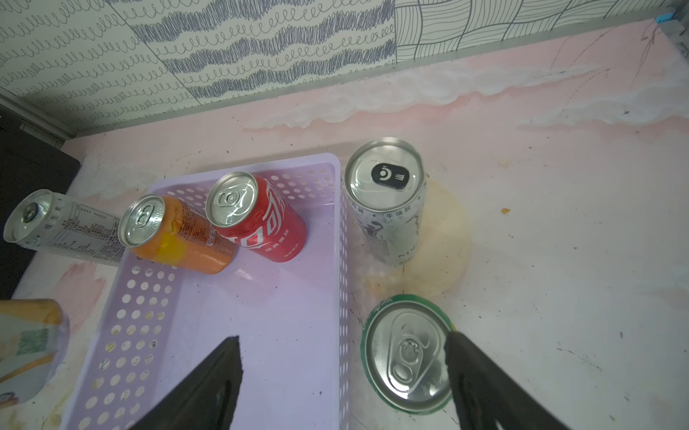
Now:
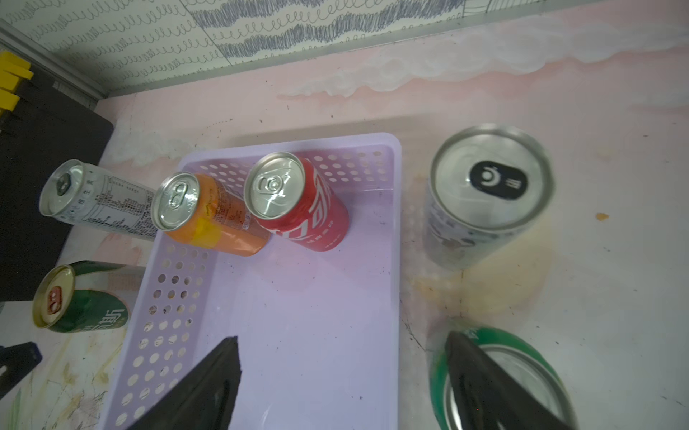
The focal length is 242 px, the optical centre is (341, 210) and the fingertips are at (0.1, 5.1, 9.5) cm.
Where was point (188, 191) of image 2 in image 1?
[154, 211]
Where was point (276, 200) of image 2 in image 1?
[234, 211]
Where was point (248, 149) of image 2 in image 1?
[212, 174]
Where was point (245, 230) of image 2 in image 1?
[209, 246]
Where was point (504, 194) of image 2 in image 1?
[394, 185]
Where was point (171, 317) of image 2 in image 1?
[135, 338]
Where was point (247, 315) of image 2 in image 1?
[212, 331]
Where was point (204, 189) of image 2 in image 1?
[169, 207]
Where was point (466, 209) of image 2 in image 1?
[370, 199]
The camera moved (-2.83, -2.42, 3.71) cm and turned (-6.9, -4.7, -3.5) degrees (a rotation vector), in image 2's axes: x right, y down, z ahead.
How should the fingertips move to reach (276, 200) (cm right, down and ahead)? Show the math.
In image 1: (234, 211)
Lens distortion: small
With the camera's turn undone = (234, 211) rotated by (6.9, 4.7, 3.5) degrees = (257, 176)
Disparity in y = 176 − 200 = -24 px
Pixels from centre = 176 − 210 = -34 px
Depth = (focal length × move down − pixels from centre × move ahead) / disparity = (242 × (-2.42) − (-34) × 3.71) / (-24) = (-585.64 − (-126.14)) / (-24) = -459.5 / (-24) = 19.1 cm
Right of the camera = (x − centre x) × depth / focal length = (276 − 341) × 19.1 / 242 = -5.1 cm
Down from the camera = (y − centre y) × depth / focal length = (200 − 210) × 19.1 / 242 = -0.8 cm
From the fingertips = (right, down, depth) − fingertips = (-5.1, -0.8, 19.1) − (0.1, 5.1, 9.5) = (-5.2, -5.9, 9.6) cm
Is that point where the fingertips would close? no
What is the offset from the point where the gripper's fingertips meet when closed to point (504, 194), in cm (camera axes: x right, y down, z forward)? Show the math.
In image 1: (394, 185)
Lens distortion: small
With the camera's turn undone = (394, 185) rotated by (6.9, 4.7, 3.5) degrees = (419, 158)
Disparity in x = 419 − 504 = -85 px
Pixels from centre = 419 − 341 = 78 px
Depth = (focal length × move right − pixels from centre × move ahead) / disparity = (242 × (-2.83) − 78 × 3.71) / (-85) = (-684.86 − 289.38) / (-85) = -974.24 / (-85) = 11.5 cm
Right of the camera = (x − centre x) × depth / focal length = (504 − 341) × 11.5 / 242 = 7.7 cm
Down from the camera = (y − centre y) × depth / focal length = (194 − 210) × 11.5 / 242 = -0.8 cm
From the fingertips = (right, down, depth) − fingertips = (7.7, -0.8, 11.5) − (0.1, 5.1, 9.5) = (7.6, -5.9, 2.0) cm
Is that point where the fingertips would close? no
